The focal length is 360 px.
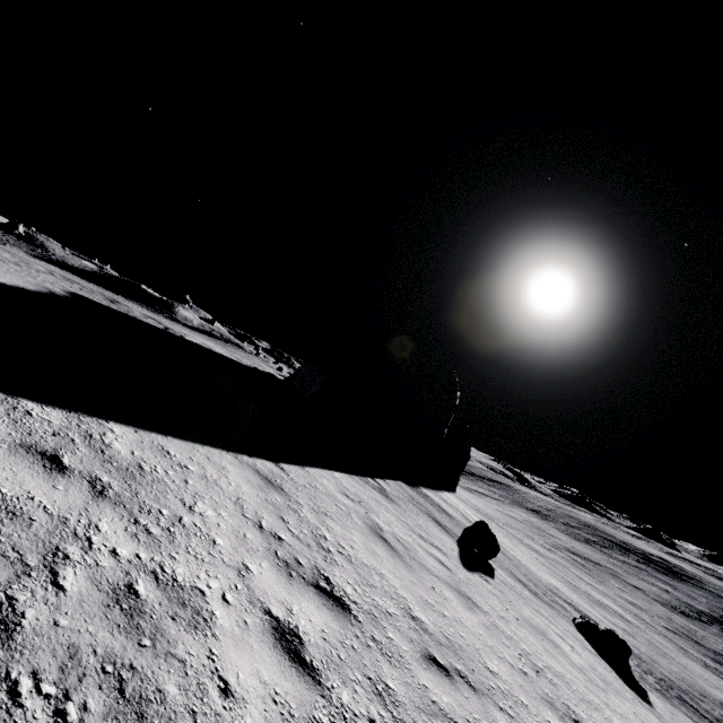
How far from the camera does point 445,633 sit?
4676mm

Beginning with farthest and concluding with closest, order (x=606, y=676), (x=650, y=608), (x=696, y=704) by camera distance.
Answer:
(x=650, y=608) → (x=696, y=704) → (x=606, y=676)

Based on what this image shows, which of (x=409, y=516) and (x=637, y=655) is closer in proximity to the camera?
(x=409, y=516)

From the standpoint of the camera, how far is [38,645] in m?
1.66

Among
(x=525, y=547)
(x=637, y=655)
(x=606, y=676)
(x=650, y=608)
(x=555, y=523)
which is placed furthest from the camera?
(x=555, y=523)

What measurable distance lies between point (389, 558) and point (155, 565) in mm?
4227

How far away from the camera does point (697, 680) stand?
16969 millimetres

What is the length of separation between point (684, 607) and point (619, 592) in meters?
13.0

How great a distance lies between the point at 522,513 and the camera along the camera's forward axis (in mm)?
52094

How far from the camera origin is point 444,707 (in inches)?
128

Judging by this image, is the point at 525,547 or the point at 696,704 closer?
the point at 696,704

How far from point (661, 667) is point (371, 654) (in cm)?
2082

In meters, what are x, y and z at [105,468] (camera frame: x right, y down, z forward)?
(-2.25, 0.94, 3.19)

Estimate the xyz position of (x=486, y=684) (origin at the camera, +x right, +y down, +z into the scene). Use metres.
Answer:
(1.43, 3.69, 4.13)

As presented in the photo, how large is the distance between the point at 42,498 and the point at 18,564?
0.61 m

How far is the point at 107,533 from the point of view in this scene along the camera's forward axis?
8.30ft

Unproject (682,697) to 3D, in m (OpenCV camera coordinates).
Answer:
(11.61, 12.14, 13.05)

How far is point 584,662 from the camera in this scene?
8008 mm

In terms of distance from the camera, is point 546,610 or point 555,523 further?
point 555,523

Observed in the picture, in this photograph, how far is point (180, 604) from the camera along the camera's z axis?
2389mm

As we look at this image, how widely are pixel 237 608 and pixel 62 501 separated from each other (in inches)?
57.7

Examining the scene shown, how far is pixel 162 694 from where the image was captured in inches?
71.4

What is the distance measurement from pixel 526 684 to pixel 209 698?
16.0 ft
